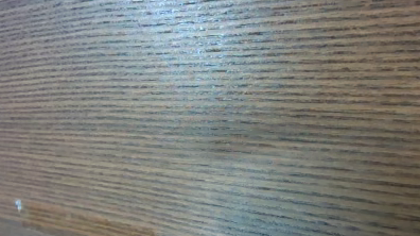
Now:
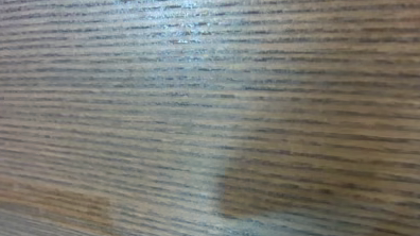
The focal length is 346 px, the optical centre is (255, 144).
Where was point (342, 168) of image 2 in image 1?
[366, 209]
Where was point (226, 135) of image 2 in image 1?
[263, 178]
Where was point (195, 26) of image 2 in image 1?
[239, 86]
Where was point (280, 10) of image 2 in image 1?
[312, 77]
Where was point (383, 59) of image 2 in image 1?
[401, 119]
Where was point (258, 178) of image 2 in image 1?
[291, 215]
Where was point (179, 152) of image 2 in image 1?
[221, 191]
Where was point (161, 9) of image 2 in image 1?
[209, 72]
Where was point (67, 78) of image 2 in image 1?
[123, 125]
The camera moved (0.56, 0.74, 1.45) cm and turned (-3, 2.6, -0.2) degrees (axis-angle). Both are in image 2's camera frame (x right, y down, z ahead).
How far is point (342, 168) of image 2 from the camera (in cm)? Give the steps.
Same point in image 1: (366, 209)
Lens distortion: small
With the camera's turn undone = (366, 209) rotated by (3, -2.6, 0.2) degrees = (348, 190)
Disparity in y = 190 − 168 = 22 px
Pixels from centre = 190 − 144 = 46 px
Depth = (focal length × move down − pixels from centre × move ahead) ÷ disparity = (346 × 0.74 − 46 × 1.45) ÷ 22 = (256.04 − 66.7) ÷ 22 = 189.34 ÷ 22 = 8.6 cm
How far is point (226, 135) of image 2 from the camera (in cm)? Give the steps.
Same point in image 1: (263, 178)
Lens distortion: small
With the camera's turn undone = (263, 178) rotated by (3, -2.6, 0.2) degrees = (247, 160)
Disparity in y = 160 − 135 = 25 px
Pixels from centre = 160 − 144 = 16 px
Depth = (focal length × move down − pixels from centre × move ahead) ÷ disparity = (346 × 0.74 − 16 × 1.45) ÷ 25 = (256.04 − 23.2) ÷ 25 = 232.84 ÷ 25 = 9.3 cm
